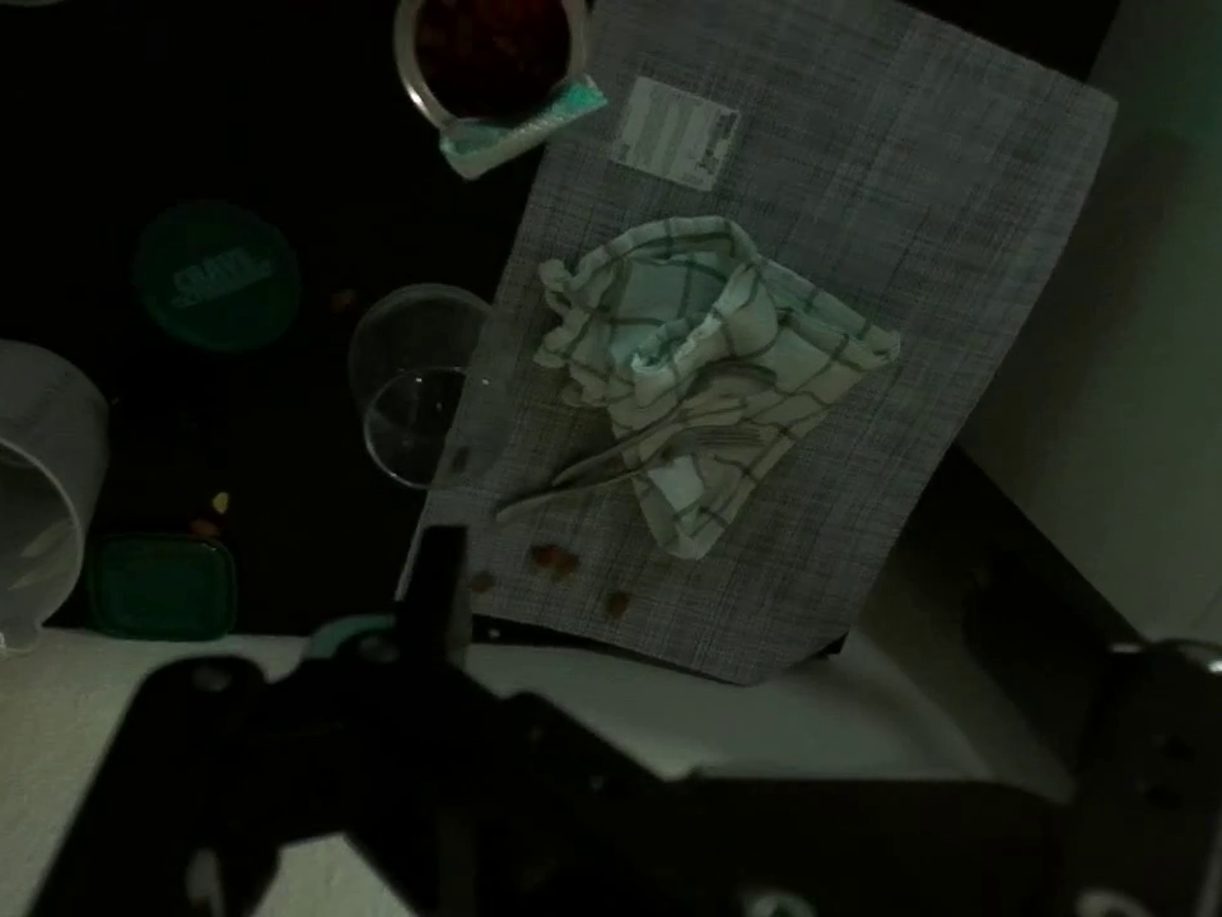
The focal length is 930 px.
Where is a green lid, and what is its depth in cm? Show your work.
Position in the image: (213, 265)
Endpoints: (133, 276), (298, 276)
Span in pixels = 298 - 133 = 165 px
Physical span ≈ 8.7 cm
Depth = focal length · physical span / span in pixels = 930 · 8.7 / 165 = 49.0 cm
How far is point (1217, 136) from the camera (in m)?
0.554
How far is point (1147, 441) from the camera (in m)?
0.604
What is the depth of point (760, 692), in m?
0.706
